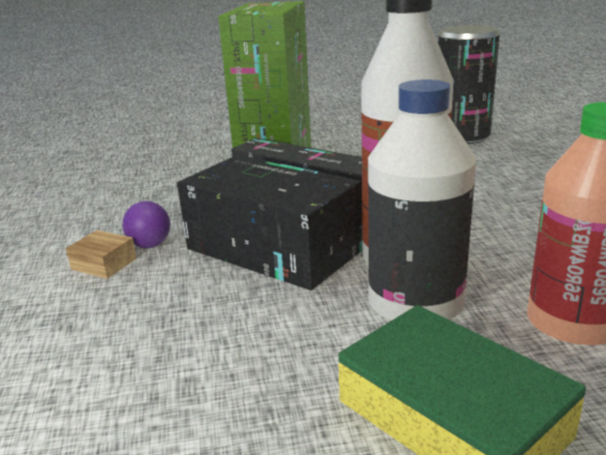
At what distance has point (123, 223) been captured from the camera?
0.514 metres

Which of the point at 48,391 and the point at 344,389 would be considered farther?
the point at 48,391

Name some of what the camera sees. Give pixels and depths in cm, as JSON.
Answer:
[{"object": "block", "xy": [101, 254], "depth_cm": 48.1}, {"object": "box", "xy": [266, 72], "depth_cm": 61.8}, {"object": "bottle", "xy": [420, 207], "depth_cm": 37.2}, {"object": "can", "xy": [471, 76], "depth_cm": 68.7}]

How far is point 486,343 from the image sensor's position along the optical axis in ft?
1.096

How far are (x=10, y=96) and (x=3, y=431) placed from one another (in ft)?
2.894

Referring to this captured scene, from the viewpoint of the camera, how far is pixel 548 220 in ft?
1.218

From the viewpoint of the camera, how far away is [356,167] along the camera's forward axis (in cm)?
54.7

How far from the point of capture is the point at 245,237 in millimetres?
474

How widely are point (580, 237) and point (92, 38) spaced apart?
5.039ft

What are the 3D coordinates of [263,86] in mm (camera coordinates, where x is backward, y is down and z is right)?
(-625, -140, -39)

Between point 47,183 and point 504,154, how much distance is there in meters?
0.502

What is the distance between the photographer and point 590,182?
1.135ft

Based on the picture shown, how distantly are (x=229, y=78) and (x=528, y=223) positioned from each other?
0.316 meters

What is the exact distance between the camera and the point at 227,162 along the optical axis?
53.2cm

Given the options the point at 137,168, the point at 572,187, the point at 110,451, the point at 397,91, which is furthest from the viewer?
the point at 137,168

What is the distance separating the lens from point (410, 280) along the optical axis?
1.297 feet

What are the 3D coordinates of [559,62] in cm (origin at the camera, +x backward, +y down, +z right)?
(-107.5, -27.9, 43.2)

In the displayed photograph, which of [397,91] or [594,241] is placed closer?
[594,241]
